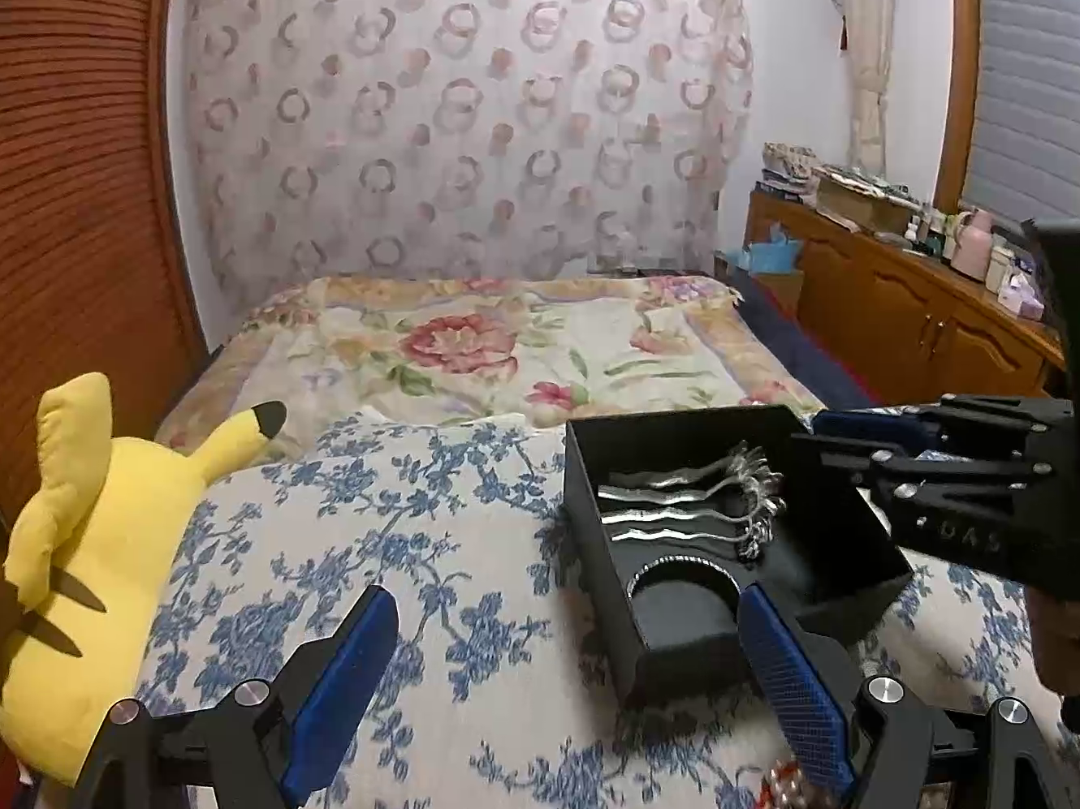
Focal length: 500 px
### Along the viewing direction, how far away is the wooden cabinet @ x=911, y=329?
127.7 cm.

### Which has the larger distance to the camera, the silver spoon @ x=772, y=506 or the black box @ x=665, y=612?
The silver spoon.

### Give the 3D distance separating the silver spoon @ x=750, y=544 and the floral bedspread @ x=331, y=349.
97.9 cm.

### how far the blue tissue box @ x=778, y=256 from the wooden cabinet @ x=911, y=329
64.1 cm.

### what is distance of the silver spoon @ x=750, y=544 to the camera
25.0 cm.

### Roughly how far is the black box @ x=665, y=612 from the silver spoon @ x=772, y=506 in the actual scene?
8.8 cm.

